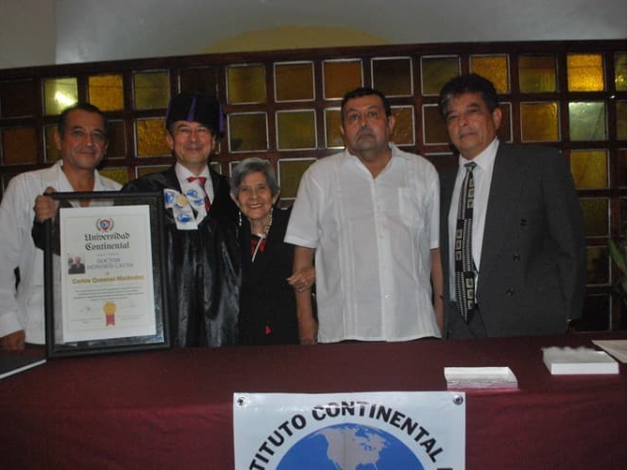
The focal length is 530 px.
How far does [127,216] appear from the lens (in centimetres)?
168

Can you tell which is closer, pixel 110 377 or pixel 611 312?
pixel 110 377

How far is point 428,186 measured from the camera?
90.8 inches

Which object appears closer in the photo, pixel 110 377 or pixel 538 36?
pixel 110 377

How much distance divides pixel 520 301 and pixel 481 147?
66 centimetres

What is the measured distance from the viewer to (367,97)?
2313mm

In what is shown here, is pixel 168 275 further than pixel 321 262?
No

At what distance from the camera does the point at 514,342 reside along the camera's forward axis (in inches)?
67.2

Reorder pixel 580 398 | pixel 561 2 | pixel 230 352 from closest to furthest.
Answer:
pixel 580 398 < pixel 230 352 < pixel 561 2

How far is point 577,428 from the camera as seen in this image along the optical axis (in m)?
1.25

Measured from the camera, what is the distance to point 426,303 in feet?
7.21

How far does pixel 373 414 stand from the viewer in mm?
1268

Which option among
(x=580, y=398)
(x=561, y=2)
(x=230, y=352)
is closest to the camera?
(x=580, y=398)

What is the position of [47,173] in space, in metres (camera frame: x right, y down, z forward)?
(-1.27, -0.29, 2.54)

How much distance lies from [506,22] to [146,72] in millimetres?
2610

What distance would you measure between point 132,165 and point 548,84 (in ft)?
9.83

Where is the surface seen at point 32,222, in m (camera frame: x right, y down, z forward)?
(-1.29, -0.06, 2.44)

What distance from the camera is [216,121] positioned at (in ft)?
8.21

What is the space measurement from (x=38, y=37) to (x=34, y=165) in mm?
919

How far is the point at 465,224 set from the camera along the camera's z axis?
7.15ft

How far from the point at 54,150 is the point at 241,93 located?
1.42 metres

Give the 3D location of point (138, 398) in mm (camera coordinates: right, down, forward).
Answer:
(-427, 398, 1298)

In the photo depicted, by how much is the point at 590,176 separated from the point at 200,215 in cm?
285
